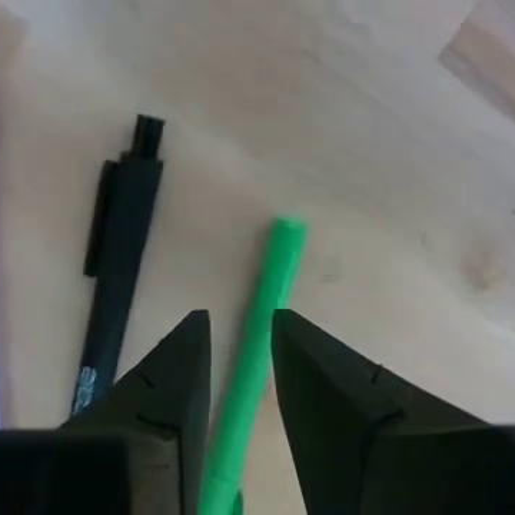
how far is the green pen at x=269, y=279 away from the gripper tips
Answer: About 16 millimetres
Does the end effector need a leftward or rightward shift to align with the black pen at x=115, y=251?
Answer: Left
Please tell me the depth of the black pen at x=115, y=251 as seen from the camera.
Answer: About 112 millimetres
